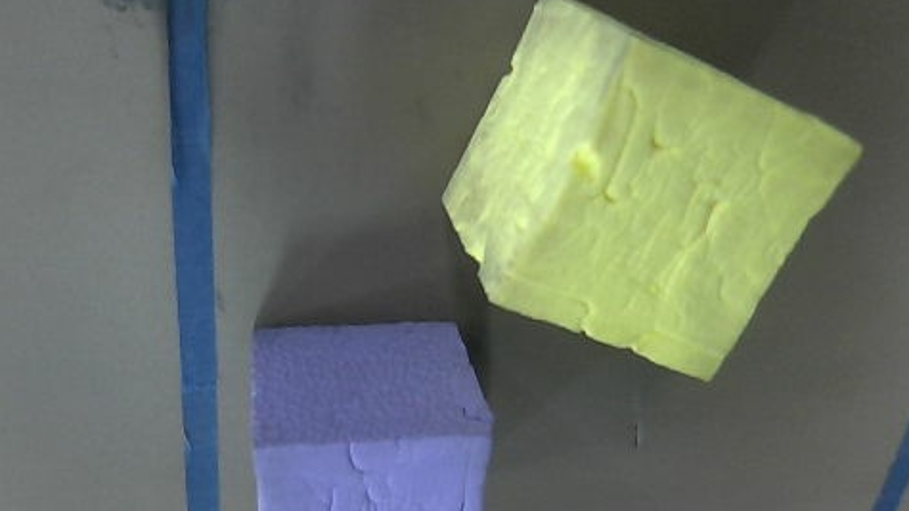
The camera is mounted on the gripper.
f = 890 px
(1) In this image, is the yellow block at (634,194) narrower than 5 cm?
Solution: No.
(2) What depth does the camera see the yellow block at (634,194) at? I need it in centimetres. Leave out the unit.
Solution: 18.1
(3) Judging from the image, how far is the yellow block at (634,194) from the purple block at (370,414)? I need it in centimetres. Leave out the unit.
Solution: 8.1
